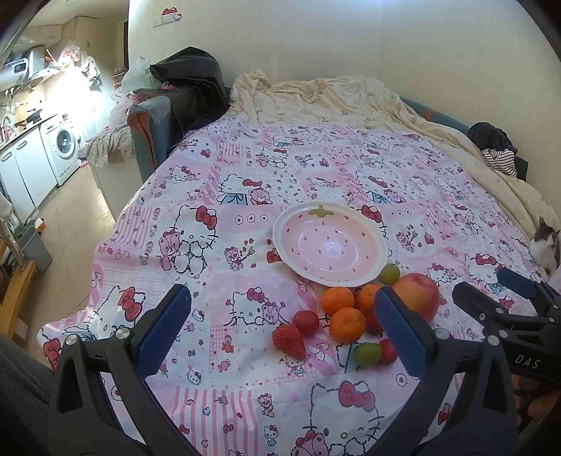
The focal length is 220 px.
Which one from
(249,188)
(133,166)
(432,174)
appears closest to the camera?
(249,188)

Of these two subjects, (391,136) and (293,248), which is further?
(391,136)

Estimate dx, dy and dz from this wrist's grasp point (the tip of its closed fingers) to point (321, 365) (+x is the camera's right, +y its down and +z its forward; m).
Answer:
(0.043, 0.115, 0.063)

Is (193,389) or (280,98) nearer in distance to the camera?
(193,389)

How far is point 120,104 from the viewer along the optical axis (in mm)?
610

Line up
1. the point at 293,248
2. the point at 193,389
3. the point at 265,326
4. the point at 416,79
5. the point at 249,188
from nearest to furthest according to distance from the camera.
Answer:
the point at 193,389, the point at 265,326, the point at 293,248, the point at 249,188, the point at 416,79

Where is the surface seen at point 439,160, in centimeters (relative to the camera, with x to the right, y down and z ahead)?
(68.1, -27.8, 71.8)

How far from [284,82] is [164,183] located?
1345mm

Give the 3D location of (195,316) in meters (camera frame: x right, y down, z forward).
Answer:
(-0.106, 0.112, 0.233)

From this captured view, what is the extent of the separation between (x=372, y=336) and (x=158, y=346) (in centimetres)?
24.9

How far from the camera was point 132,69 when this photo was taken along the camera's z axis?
702mm

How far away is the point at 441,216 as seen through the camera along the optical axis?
16.59 inches

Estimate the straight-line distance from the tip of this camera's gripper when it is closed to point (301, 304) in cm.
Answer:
16.4

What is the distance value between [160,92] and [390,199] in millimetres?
805

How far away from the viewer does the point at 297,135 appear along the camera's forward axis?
777mm

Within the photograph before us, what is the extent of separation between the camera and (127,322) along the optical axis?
189mm

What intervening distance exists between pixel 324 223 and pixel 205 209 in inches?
8.83

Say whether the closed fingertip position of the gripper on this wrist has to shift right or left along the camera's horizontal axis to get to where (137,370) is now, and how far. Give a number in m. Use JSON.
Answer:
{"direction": "left", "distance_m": 0.050}

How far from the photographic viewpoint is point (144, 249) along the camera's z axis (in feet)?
0.991

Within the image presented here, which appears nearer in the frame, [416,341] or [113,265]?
[416,341]

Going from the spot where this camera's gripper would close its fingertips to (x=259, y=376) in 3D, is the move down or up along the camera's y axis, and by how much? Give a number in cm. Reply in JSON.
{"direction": "down", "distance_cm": 12.6}

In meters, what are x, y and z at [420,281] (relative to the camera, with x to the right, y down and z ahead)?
(0.186, 0.075, 0.239)

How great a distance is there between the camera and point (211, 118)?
103.7 cm

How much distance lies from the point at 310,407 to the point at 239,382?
8.0 centimetres

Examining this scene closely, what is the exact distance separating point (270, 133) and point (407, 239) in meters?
0.633

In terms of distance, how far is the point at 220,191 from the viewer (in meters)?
0.433

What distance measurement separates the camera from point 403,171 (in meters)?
0.590
